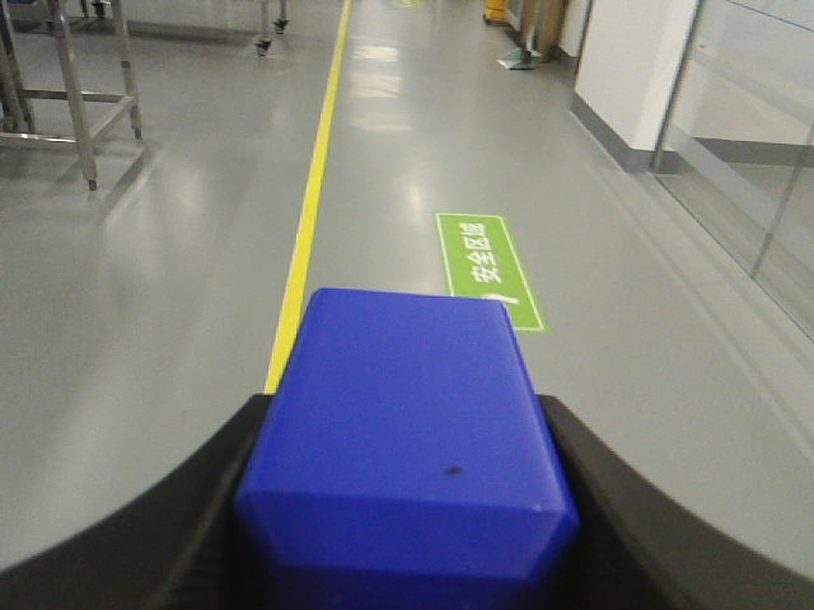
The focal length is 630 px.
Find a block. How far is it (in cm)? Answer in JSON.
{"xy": [402, 486], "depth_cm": 8.9}
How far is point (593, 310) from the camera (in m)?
1.977
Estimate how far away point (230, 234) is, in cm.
217.9
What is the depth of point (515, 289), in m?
2.043
